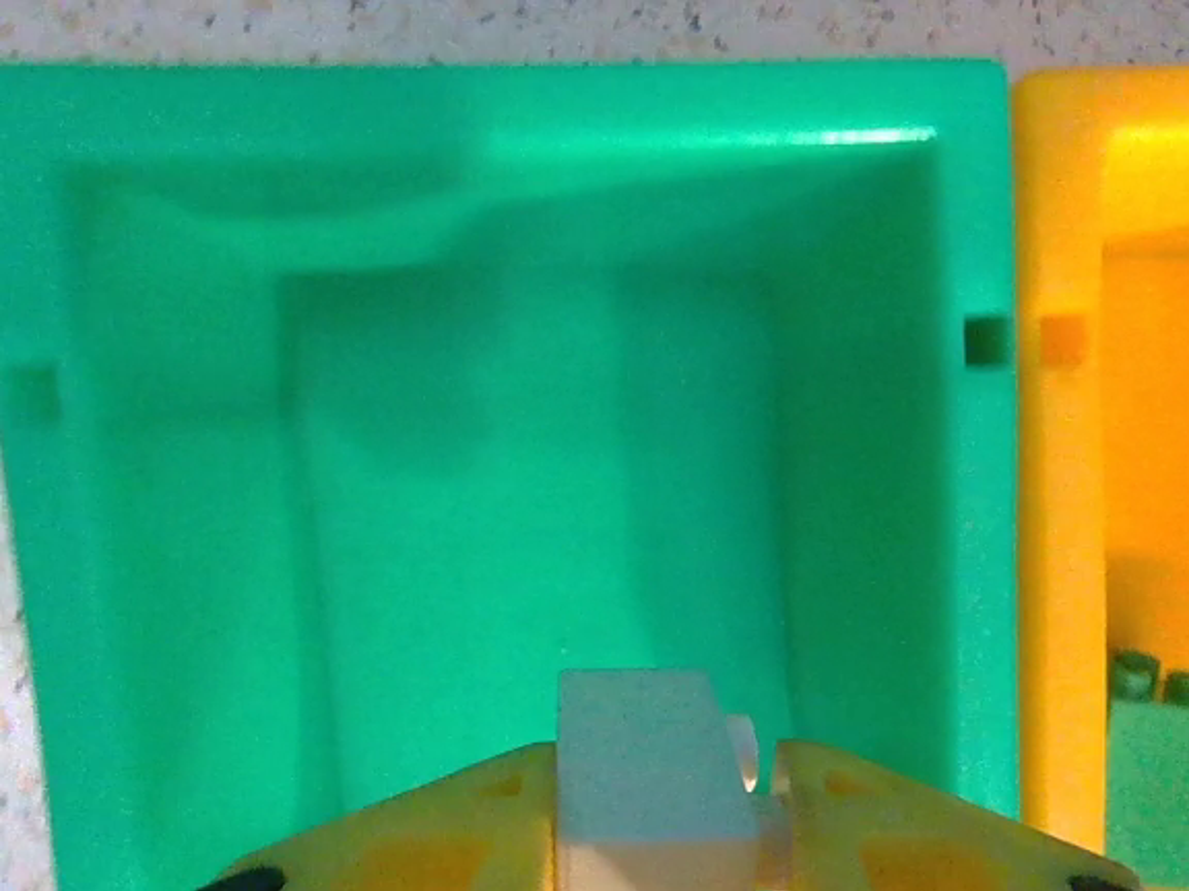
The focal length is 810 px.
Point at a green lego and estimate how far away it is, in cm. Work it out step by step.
Pixel: (1173, 774)
Edges: (1173, 889), (1180, 670)
Size in pixels = sqrt((1180 - 1173)^2 + (889 - 670)^2) = 219 px
Real size: about 4.4 cm
Depth = focal length * real size / size in pixels = 810 * 4.4 / 219 = 16.3 cm
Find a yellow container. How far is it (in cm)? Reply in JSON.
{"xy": [1057, 516], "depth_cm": 10.2}
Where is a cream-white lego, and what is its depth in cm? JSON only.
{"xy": [645, 774], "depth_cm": 8.4}
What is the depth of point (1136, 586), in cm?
18.8
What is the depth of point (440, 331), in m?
0.16
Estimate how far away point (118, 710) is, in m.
0.10
